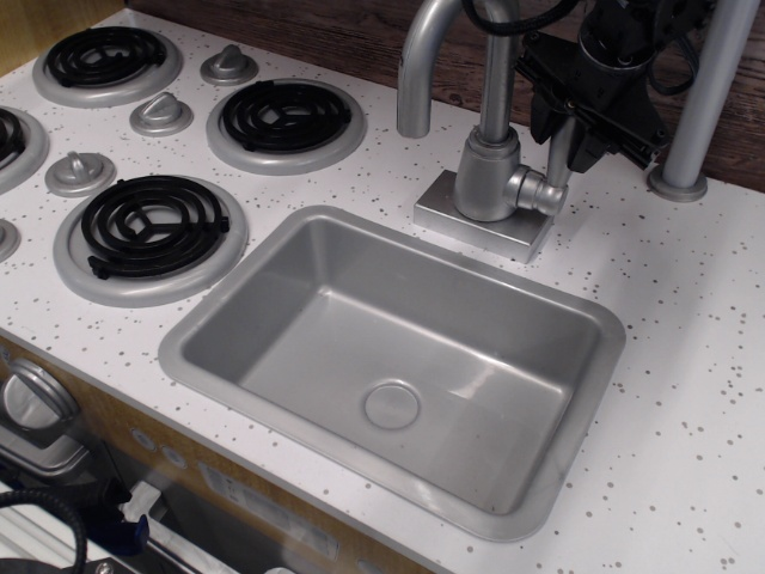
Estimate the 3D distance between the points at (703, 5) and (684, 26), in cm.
1.3
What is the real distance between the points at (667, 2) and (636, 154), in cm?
11.8
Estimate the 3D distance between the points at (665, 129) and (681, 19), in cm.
7.6
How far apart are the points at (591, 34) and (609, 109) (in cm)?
5.2
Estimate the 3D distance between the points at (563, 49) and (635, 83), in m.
0.045
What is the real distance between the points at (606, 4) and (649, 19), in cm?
2.3
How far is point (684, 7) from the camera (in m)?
0.332
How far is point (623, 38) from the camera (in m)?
0.350
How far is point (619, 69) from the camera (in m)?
0.364
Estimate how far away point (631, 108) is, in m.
0.406
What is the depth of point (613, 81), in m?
0.379
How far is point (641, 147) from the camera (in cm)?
41.8
